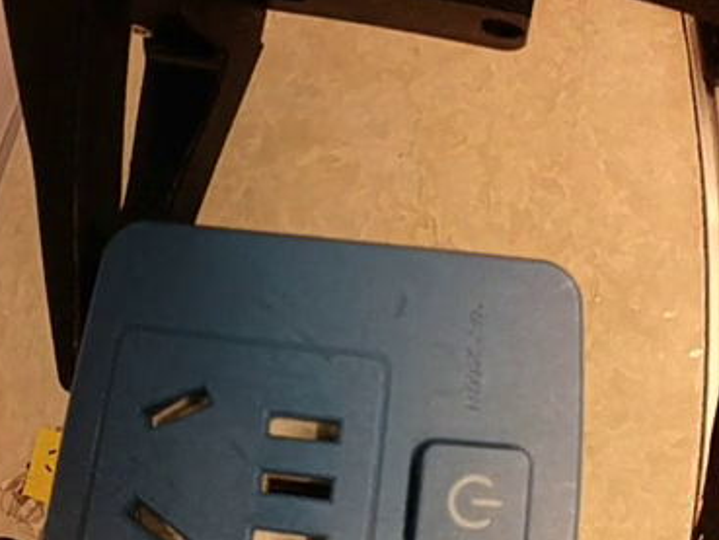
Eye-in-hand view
In this picture, how far from the camera is point (482, 386)?
A: 7.1 cm
B: 4.0 cm
C: 2.3 cm
D: 1.3 cm
A: 7.1 cm
Need to know the nearer one: point (227, 500) or point (308, 225).
A: point (227, 500)
B: point (308, 225)
A: point (227, 500)
What's the range from the camera to point (174, 519)?
A: 2.8 cm
B: 4.3 cm
C: 6.6 cm
D: 10.0 cm
C: 6.6 cm
What's the depth to point (141, 517)?
A: 3.8 cm
B: 6.6 cm
B: 6.6 cm
Camera distance of point (297, 129)?
A: 101.3 cm
B: 61.3 cm
B: 61.3 cm
